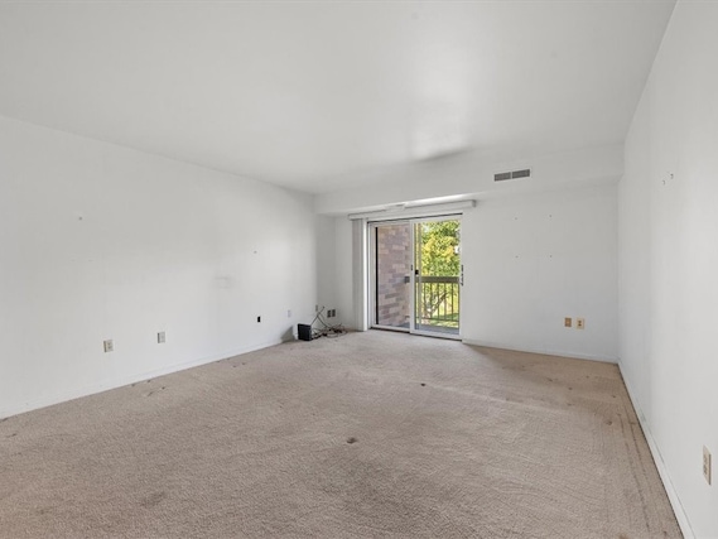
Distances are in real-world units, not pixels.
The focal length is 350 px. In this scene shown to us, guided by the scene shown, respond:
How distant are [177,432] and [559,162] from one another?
434 centimetres

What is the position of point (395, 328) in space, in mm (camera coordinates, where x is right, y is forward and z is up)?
(616, 5844, -993)

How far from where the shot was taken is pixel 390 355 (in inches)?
172

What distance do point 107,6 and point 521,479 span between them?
122 inches

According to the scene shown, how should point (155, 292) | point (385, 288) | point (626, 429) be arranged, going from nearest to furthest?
1. point (626, 429)
2. point (155, 292)
3. point (385, 288)

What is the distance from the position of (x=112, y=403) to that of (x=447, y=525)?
2872 millimetres

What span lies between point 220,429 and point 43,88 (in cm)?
259

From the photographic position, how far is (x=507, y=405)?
2821 millimetres

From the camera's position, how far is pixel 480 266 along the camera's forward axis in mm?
4834

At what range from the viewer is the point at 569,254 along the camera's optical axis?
418 cm

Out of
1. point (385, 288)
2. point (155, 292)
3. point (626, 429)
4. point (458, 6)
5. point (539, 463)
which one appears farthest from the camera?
point (385, 288)

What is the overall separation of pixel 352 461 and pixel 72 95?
306 centimetres

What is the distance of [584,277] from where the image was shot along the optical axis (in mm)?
4086

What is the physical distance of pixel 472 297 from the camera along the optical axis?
4885mm

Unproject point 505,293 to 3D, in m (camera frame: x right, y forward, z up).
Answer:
(1.95, 4.63, -0.32)

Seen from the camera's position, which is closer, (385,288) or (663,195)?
(663,195)

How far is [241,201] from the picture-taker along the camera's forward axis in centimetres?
461

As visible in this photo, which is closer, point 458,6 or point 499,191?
point 458,6

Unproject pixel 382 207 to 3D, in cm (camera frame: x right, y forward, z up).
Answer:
(37, 531, 94)

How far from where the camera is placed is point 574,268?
415 cm

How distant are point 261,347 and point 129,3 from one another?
13.1 ft

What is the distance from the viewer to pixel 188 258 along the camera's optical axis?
4.00 m

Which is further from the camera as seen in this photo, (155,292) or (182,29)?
(155,292)
